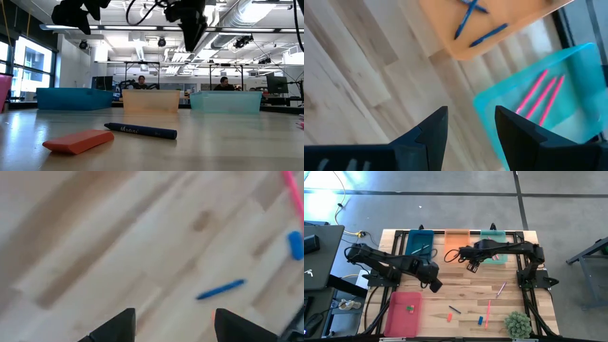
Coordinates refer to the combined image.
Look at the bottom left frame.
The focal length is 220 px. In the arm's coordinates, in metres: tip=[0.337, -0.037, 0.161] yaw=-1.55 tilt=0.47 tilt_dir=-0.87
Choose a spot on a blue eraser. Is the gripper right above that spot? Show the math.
Blue eraser: pixel (296, 244)
Spot straight below the gripper: (115, 289)
Error right in the image ≈ 0.312 m
Error up in the image ≈ 0.069 m
Image right, in the arm's axes = (cos(yaw), sin(yaw)) = (cos(-1.55), sin(-1.55)) = (0.021, -1.000)
Image up, in the arm's axes = (-sin(yaw), cos(yaw)) = (1.000, 0.021)
Move = error right × image right + error up × image up = 0.312 × (0.021, -1.000) + 0.069 × (1.000, 0.021) = (0.076, -0.311) m
New position = tip + move = (0.337, -0.037) + (0.076, -0.311) = (0.413, -0.348) m
Length of the move = √(0.076² + (-0.311)²) = 0.320 m
Lined up (within 0.02 m)? 0.320 ≥ 0.02, so no
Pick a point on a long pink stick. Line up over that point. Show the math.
Long pink stick: pixel (298, 205)
Spot straight below the gripper: (115, 289)
Error right in the image ≈ 0.317 m
Error up in the image ≈ 0.136 m
Image right, in the arm's axes = (cos(yaw), sin(yaw)) = (cos(-1.55), sin(-1.55)) = (0.021, -1.000)
Image up, in the arm's axes = (-sin(yaw), cos(yaw)) = (1.000, 0.021)
Move = error right × image right + error up × image up = 0.317 × (0.021, -1.000) + 0.136 × (1.000, 0.021) = (0.143, -0.314) m
New position = tip + move = (0.337, -0.037) + (0.143, -0.314) = (0.480, -0.351) m
Length of the move = √(0.143² + (-0.314)²) = 0.345 m
Lined up before the move (within 0.02 m)? 0.345 ≥ 0.02, so no
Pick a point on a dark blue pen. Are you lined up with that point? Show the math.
Dark blue pen: pixel (221, 290)
Spot straight below the gripper: (115, 289)
Error right in the image ≈ 0.158 m
Error up in the image ≈ -0.006 m
Image right, in the arm's axes = (cos(yaw), sin(yaw)) = (cos(-1.55), sin(-1.55)) = (0.021, -1.000)
Image up, in the arm's axes = (-sin(yaw), cos(yaw)) = (1.000, 0.021)
Move = error right × image right + error up × image up = 0.158 × (0.021, -1.000) + (-0.006) × (1.000, 0.021) = (-0.003, -0.158) m
New position = tip + move = (0.337, -0.037) + (-0.003, -0.158) = (0.334, -0.195) m
Length of the move = √((-0.003)² + (-0.158)²) = 0.158 m
Lined up (within 0.02 m)? 0.158 ≥ 0.02, so no
